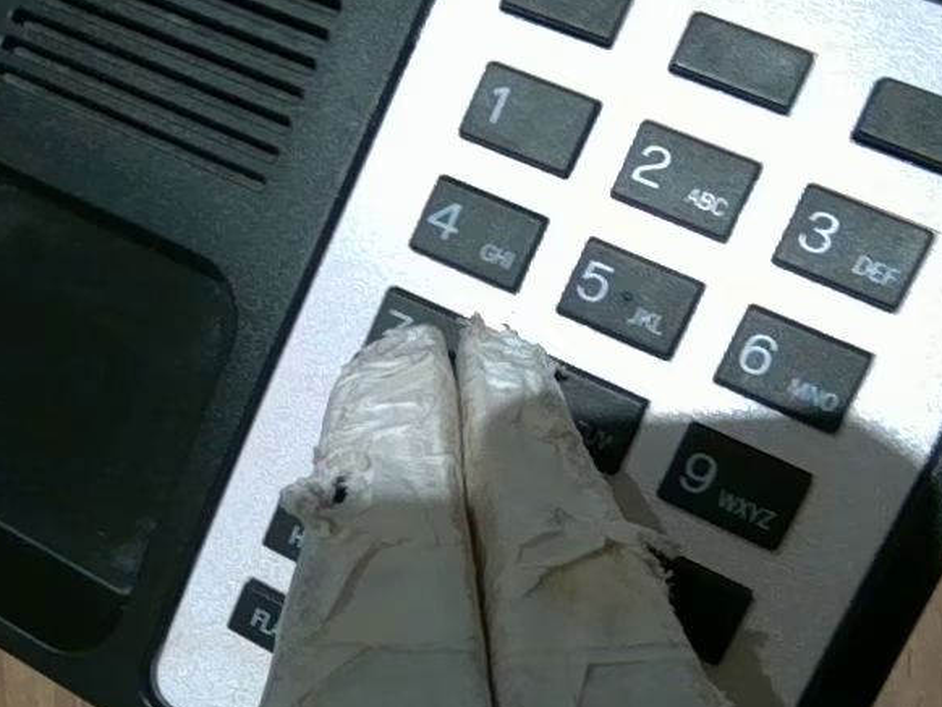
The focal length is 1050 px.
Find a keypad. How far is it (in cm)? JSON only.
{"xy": [790, 368], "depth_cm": 12.1}
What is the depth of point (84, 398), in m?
0.157
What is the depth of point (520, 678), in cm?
8.1
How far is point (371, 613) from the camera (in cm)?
8.5
